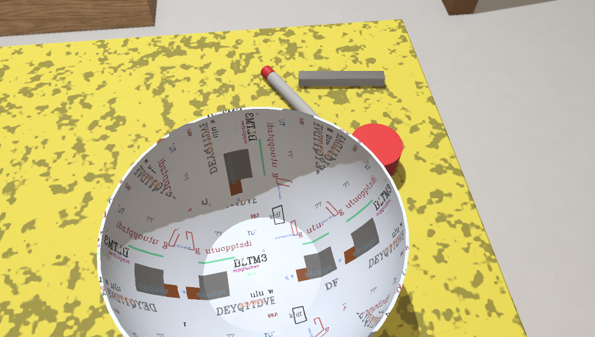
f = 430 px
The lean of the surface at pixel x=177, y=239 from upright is 41°.
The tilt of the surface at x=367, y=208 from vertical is 27°.
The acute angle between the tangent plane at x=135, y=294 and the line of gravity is 24°.
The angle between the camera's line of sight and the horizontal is 56°.
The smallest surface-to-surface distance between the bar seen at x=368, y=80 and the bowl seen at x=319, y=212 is 11.0cm.
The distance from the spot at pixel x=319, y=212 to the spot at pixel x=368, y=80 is 14.8cm.
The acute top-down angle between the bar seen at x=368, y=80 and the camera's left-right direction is 1°.
